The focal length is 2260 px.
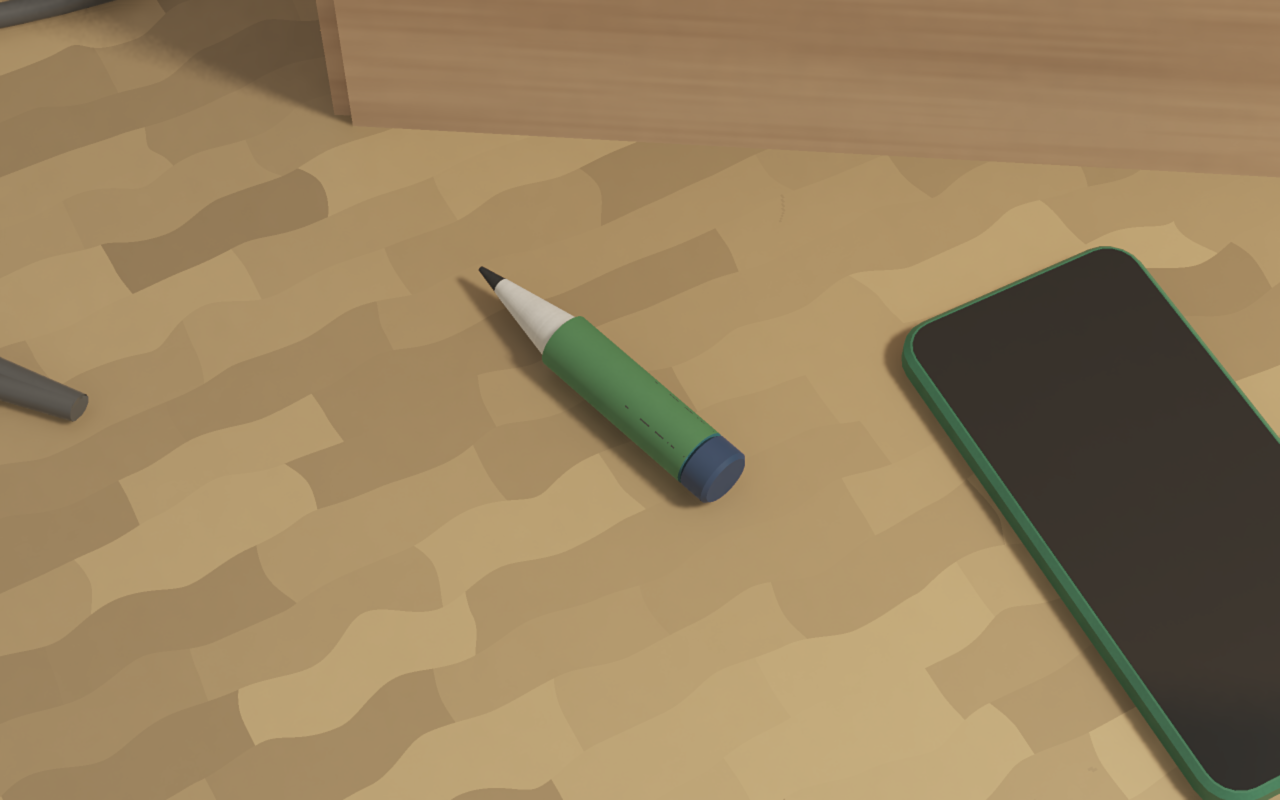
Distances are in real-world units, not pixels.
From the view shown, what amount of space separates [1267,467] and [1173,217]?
82mm

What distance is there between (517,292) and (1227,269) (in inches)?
7.16

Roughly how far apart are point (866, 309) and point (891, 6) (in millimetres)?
76

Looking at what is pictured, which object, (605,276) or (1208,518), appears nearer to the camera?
(1208,518)

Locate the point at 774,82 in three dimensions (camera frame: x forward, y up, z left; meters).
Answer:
(0.576, 0.081, -0.034)

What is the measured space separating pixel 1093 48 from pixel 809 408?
0.113 metres

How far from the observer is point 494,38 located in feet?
1.866

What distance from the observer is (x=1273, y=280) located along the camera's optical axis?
576 mm

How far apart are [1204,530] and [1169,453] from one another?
0.022 m

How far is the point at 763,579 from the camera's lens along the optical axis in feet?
1.734

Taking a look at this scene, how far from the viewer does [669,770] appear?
502 mm

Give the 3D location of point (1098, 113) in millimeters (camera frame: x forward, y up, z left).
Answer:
(578, 73, -117)

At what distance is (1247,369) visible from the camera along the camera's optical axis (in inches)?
22.11

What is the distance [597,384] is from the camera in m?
0.542

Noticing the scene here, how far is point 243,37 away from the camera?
0.618 meters

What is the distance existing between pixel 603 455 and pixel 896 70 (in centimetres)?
12.3

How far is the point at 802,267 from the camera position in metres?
0.578

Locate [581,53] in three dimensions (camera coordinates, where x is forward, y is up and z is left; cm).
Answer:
(57.1, 8.8, 1.5)

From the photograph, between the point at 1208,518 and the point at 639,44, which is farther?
the point at 639,44

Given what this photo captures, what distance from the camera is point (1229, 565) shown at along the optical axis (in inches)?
20.56
